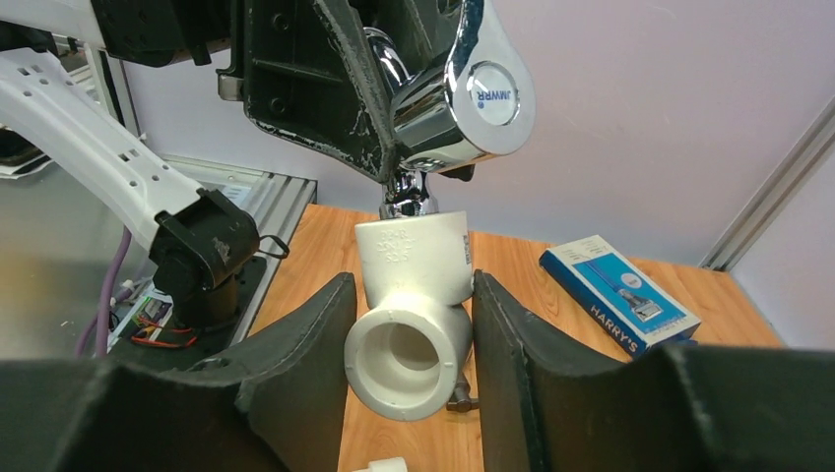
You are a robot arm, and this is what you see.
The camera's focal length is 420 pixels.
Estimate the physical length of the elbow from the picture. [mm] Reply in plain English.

The longest visible dimension of the elbow is 57 mm.

